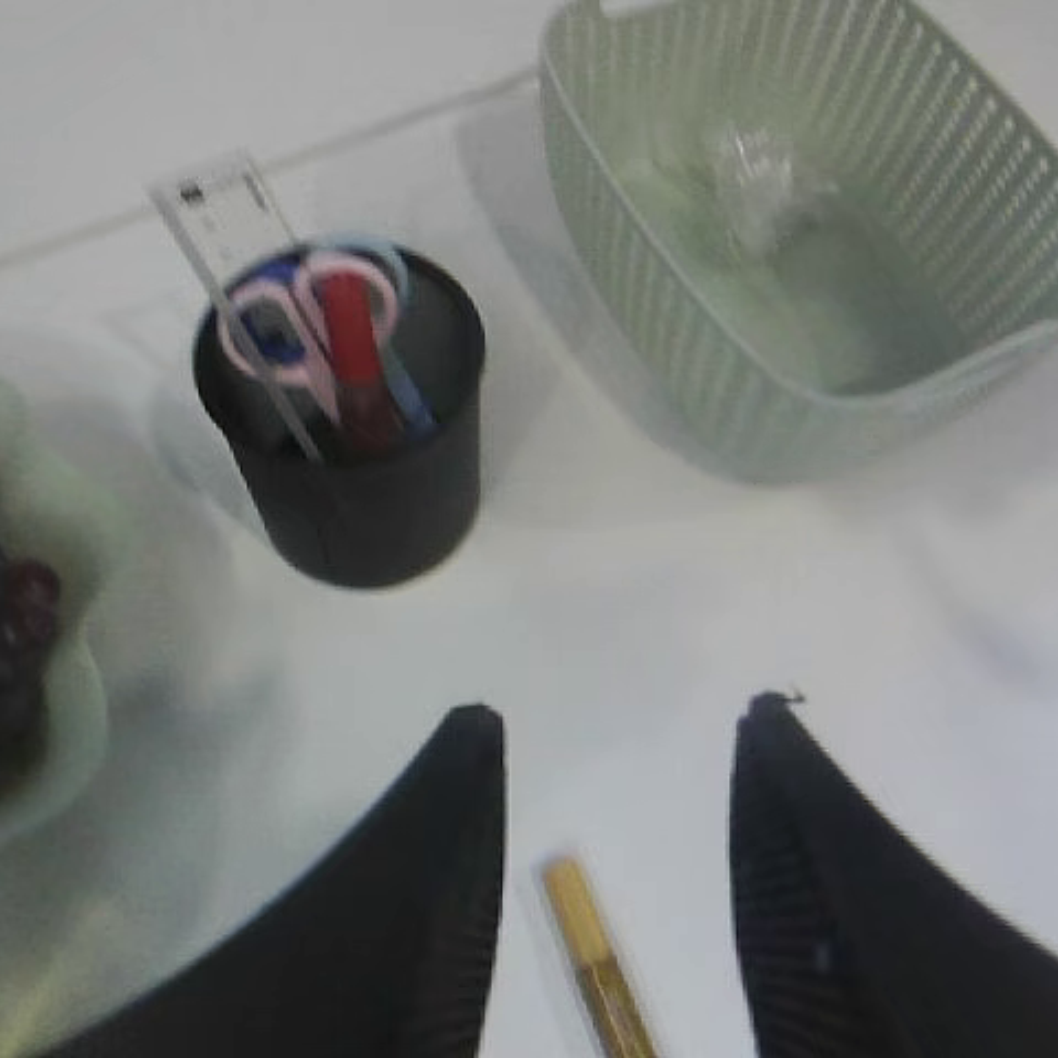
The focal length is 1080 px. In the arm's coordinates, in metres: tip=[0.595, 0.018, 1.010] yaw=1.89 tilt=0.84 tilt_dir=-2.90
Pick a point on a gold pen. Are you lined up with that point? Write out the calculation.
Gold pen: pixel (594, 986)
Going straight down, the gripper lands at: (537, 949)
Gap right in the image ≈ 0.016 m
Gap up in the image ≈ -0.011 m
Image right, in the arm's axes = (cos(yaw), sin(yaw)) = (cos(1.89), sin(1.89)) = (-0.314, 0.949)
Image up, in the arm's axes = (-sin(yaw), cos(yaw)) = (-0.949, -0.314)
Move = gap right × image right + gap up × image up = 0.016 × (-0.314, 0.949) + (-0.011) × (-0.949, -0.314) = (0.005, 0.019) m
Target = tip + move = (0.595, 0.018) + (0.005, 0.019) = (0.600, 0.037) m
Length of the move = √(0.005² + 0.019²) = 0.01965 m
Lined up (within 0.02 m)? 0.01965 < 0.02, so yes
